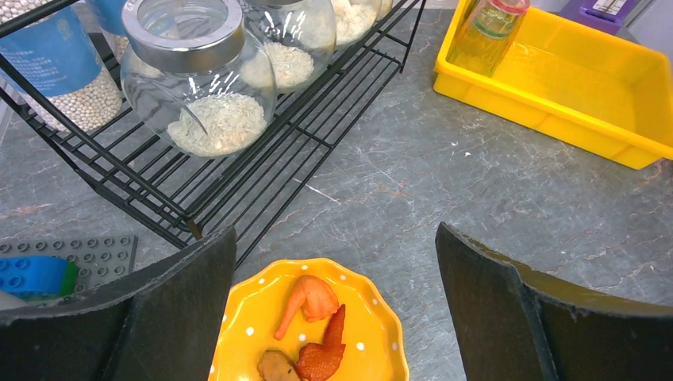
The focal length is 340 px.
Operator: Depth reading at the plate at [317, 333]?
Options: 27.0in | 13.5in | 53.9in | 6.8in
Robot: 13.5in
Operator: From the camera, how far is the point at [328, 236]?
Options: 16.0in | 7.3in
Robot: 16.0in
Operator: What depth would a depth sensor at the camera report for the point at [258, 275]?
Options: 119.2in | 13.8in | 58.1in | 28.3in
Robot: 13.8in
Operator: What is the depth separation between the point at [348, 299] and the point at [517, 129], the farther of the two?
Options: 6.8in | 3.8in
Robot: 6.8in
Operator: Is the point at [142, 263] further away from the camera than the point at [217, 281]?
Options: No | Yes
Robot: Yes
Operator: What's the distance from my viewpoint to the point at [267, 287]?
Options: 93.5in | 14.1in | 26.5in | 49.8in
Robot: 14.1in
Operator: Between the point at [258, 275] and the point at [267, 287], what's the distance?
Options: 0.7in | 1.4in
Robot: 0.7in
